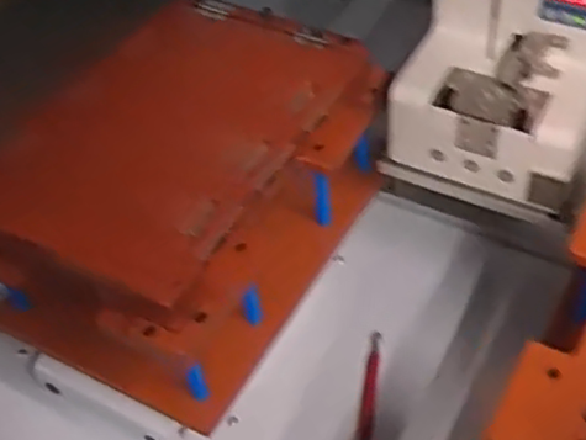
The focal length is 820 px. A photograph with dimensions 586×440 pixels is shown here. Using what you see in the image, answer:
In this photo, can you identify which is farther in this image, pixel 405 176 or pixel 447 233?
pixel 447 233

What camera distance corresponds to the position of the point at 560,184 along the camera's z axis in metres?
0.531

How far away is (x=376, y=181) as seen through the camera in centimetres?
65.1

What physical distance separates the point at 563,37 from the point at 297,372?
0.300m

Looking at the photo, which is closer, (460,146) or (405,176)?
(460,146)

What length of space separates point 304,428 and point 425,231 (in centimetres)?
20.4

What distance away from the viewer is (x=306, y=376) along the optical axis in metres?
0.593

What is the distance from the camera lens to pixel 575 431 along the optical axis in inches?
16.35

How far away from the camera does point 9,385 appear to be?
61.9 centimetres

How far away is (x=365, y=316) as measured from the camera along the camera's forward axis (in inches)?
24.50

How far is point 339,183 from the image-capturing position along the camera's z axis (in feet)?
2.058

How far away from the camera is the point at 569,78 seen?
53.3cm

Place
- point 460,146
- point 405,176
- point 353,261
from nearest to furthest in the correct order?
point 460,146 → point 405,176 → point 353,261

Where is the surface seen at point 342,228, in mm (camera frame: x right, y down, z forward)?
(39, 7, 637)

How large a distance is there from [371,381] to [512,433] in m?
0.182

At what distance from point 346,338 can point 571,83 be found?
9.65 inches

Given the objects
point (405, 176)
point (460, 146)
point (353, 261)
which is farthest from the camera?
point (353, 261)

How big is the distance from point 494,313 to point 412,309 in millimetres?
63

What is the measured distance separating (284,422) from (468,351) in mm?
144

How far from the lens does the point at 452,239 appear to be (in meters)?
0.673

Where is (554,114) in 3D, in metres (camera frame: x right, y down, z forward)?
(0.168, -0.068, 0.513)

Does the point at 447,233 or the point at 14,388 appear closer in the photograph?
the point at 14,388

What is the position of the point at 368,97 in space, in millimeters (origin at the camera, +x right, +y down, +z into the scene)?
(55, -89, 587)
